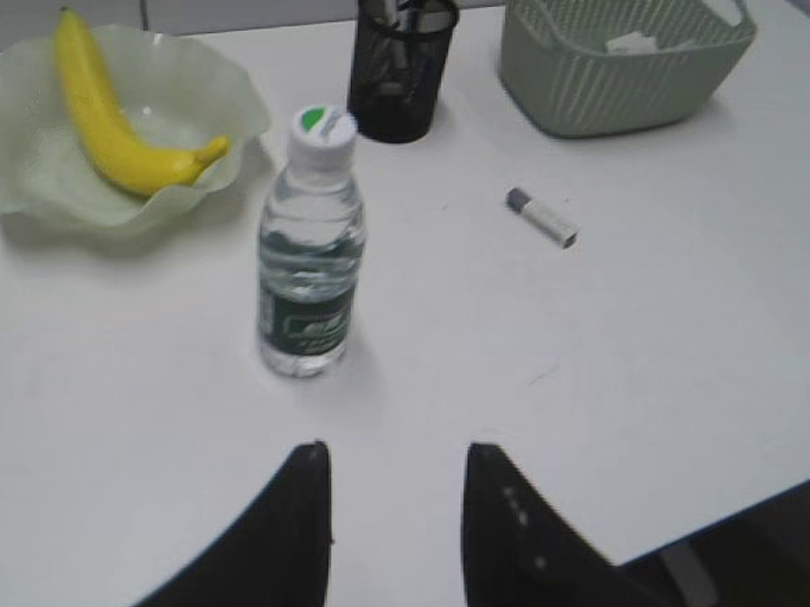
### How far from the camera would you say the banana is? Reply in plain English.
18.9 in from the camera.

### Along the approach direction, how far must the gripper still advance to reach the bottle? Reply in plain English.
About 9.0 in, forward only.

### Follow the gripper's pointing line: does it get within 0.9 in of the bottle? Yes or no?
no

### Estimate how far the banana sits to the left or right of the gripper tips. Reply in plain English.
Looks like 6.8 in left.

